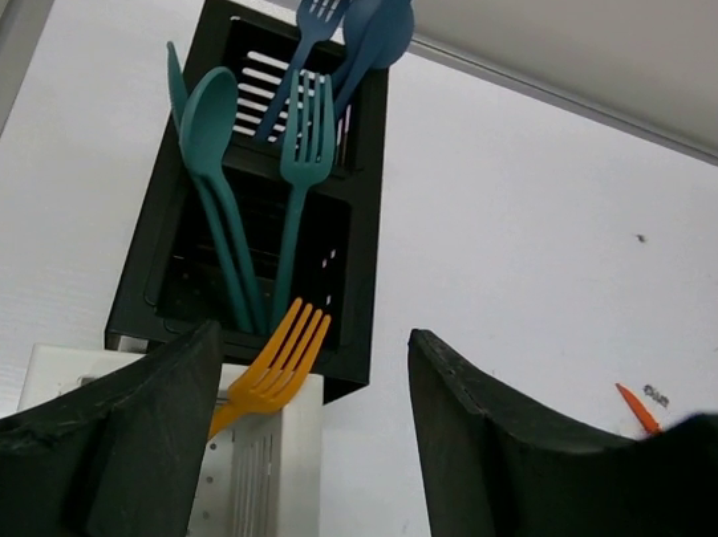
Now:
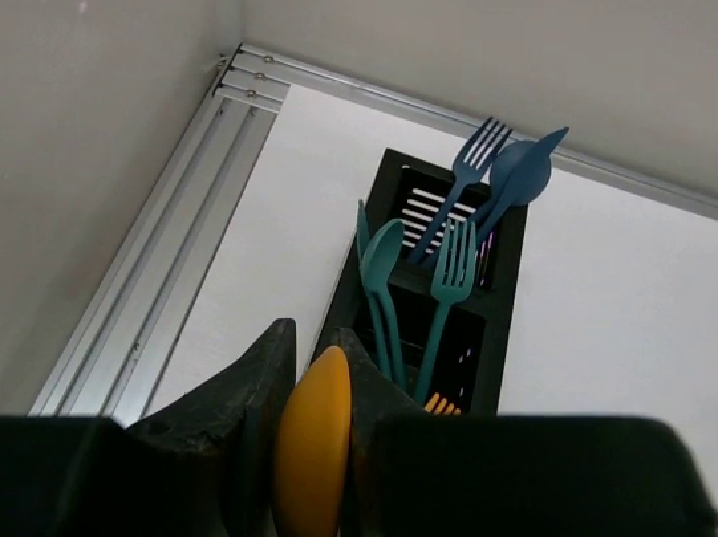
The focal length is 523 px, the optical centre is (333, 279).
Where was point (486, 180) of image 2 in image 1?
[338, 38]
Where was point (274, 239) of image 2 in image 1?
[75, 137]
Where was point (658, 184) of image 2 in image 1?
[507, 73]
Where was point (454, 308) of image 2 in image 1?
[312, 192]
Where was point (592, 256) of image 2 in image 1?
[451, 147]
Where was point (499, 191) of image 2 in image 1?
[355, 49]
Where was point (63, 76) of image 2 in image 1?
out of view
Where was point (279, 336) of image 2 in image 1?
on the gripper
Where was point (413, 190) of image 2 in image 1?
[248, 54]
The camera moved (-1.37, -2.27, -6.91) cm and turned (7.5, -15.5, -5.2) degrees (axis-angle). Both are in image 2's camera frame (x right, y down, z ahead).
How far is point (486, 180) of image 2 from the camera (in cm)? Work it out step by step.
In image 1: (338, 38)
Lens distortion: small
Without the rotation = (338, 38) rotated by (-7.5, 15.5, 5.2) degrees = (499, 116)
Parallax in y = 116 − 180 = -64 px
Pixels from centre = 116 − 279 = -163 px
Depth = (focal length × move down − pixels from centre × move ahead) / parallax = (523 × (-2.27) − (-163) × (-6.91)) / (-64) = (-1187.21 − 1126.33) / (-64) = -2313.54 / (-64) = 36.1 cm
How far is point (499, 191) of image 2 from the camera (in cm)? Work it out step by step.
In image 1: (355, 49)
Lens distortion: small
Without the rotation = (355, 49) rotated by (-7.5, 15.5, 5.2) degrees = (516, 126)
Parallax in y = 126 − 191 = -65 px
Pixels from centre = 126 − 279 = -153 px
Depth = (focal length × move down − pixels from centre × move ahead) / parallax = (523 × (-2.27) − (-153) × (-6.91)) / (-65) = (-1187.21 − 1057.23) / (-65) = -2244.44 / (-65) = 34.5 cm
